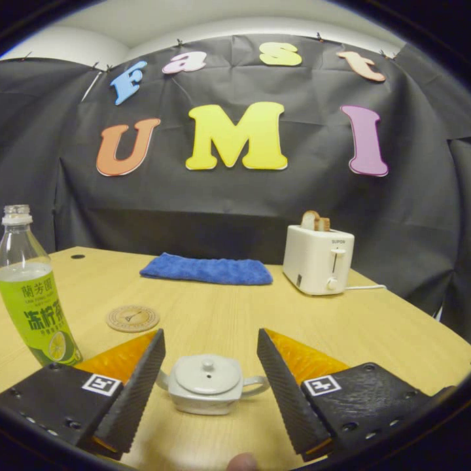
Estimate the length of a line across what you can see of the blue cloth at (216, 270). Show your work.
Real size ≈ 35.6 cm
Edges: (147, 265), (270, 274)
Apparent size = √((270 - 147)² + (274 - 265)²) = 123 px
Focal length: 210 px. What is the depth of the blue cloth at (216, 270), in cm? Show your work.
Depth = focal length × real size / apparent size = 210 × 35.6 / 123 = 60.8 cm
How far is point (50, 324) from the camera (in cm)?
13.5
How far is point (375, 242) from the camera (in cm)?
57.3
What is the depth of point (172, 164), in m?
0.729
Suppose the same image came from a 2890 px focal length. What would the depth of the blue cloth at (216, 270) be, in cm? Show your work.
Depth = focal length × real size / apparent size = 2890 × 35.6 / 123 = 836.5 cm
